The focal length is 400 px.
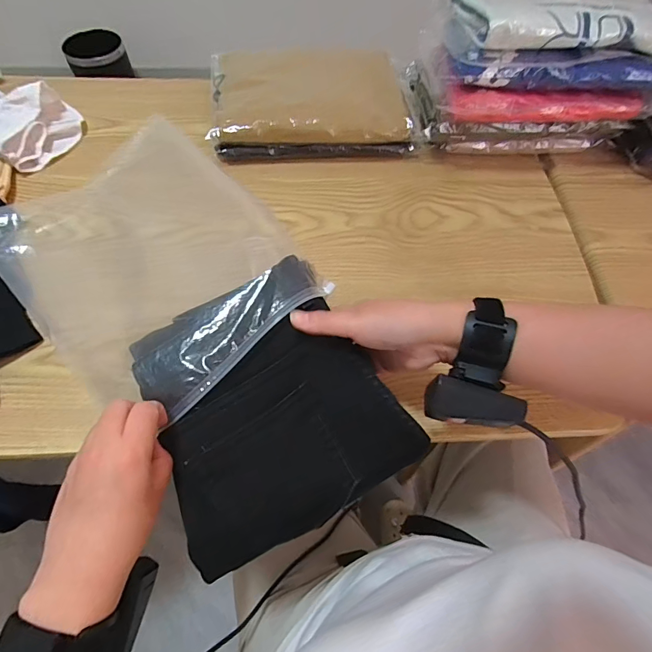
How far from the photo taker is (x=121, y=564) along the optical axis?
0.257 meters

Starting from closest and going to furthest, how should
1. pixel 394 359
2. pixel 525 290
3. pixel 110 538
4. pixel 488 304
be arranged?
pixel 110 538, pixel 488 304, pixel 394 359, pixel 525 290

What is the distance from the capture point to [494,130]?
525 millimetres

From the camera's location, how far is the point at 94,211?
1.647 feet

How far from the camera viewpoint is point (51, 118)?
0.575 meters

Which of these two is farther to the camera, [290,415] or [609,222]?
[609,222]

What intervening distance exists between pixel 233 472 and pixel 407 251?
0.324 m

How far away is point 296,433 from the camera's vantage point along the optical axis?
1.063 ft

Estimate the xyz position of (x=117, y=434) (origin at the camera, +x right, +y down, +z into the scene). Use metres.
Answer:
(-0.147, 0.077, 0.279)

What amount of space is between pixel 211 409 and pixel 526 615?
9.64 inches

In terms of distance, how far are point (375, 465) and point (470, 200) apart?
0.389 metres

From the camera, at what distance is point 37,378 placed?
39.8 cm

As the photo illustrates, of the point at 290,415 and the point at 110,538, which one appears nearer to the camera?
the point at 110,538

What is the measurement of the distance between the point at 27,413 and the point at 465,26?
65.8 cm

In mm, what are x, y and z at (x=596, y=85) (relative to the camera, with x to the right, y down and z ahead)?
(325, -289, 477)

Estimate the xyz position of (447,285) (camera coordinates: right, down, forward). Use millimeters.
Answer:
(145, -48, 473)

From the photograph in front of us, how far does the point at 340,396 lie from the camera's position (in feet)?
1.072

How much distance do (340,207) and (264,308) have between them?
0.767 ft

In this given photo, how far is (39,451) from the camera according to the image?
1.213ft

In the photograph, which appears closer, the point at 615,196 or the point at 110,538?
the point at 110,538

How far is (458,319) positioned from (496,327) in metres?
0.027

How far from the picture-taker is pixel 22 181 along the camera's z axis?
0.519m

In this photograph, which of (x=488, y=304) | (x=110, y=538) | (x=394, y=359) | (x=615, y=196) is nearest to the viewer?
(x=110, y=538)
